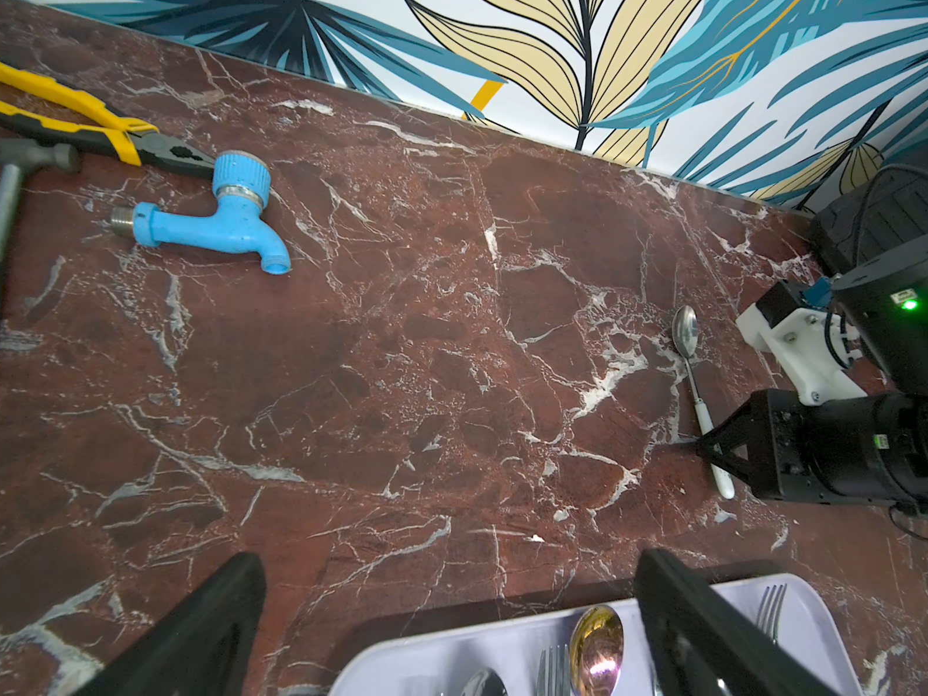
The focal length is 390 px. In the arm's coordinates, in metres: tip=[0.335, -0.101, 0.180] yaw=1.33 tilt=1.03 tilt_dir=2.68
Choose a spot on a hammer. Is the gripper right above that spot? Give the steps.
Hammer: pixel (20, 153)
Going straight down, the gripper lands at: (354, 576)
Offset right in the image ≈ -0.249 m
Offset up in the image ≈ 0.228 m
Image right, in the arm's axes = (cos(yaw), sin(yaw)) = (cos(1.33), sin(1.33)) = (0.238, 0.971)
Image up, in the arm's axes = (-sin(yaw), cos(yaw)) = (-0.971, 0.238)
Move = offset right × image right + offset up × image up = -0.249 × (0.238, 0.971) + 0.228 × (-0.971, 0.238) = (-0.281, -0.188) m
Target = tip + move = (0.335, -0.101) + (-0.281, -0.188) = (0.054, -0.289) m
Length of the move = √((-0.281)² + (-0.188)²) = 0.338 m
Lined up (within 0.02 m)? 0.338 ≥ 0.02, so no
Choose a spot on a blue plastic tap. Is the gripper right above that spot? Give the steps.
Blue plastic tap: pixel (230, 232)
Going straight down, the gripper lands at: (354, 576)
Offset right in the image ≈ -0.113 m
Offset up in the image ≈ 0.197 m
Image right, in the arm's axes = (cos(yaw), sin(yaw)) = (cos(1.33), sin(1.33)) = (0.238, 0.971)
Image up, in the arm's axes = (-sin(yaw), cos(yaw)) = (-0.971, 0.238)
Move = offset right × image right + offset up × image up = -0.113 × (0.238, 0.971) + 0.197 × (-0.971, 0.238) = (-0.218, -0.063) m
Target = tip + move = (0.335, -0.101) + (-0.218, -0.063) = (0.117, -0.164) m
Length of the move = √((-0.218)² + (-0.063)²) = 0.227 m
Lined up (within 0.02 m)? 0.227 ≥ 0.02, so no
